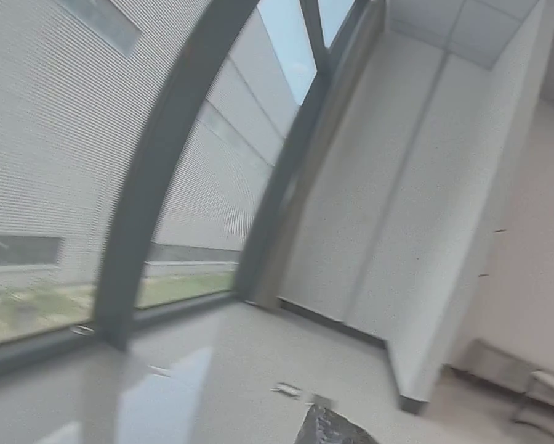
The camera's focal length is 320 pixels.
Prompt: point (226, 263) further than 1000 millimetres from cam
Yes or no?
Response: yes

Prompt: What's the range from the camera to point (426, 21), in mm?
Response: Around 2537 millimetres.

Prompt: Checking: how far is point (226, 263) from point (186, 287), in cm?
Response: It comes to 52.8 centimetres.

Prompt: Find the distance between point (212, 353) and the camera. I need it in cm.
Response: The depth is 146.8 centimetres.

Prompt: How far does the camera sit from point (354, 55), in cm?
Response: Its depth is about 254.5 centimetres.

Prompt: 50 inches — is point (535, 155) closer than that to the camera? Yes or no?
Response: no

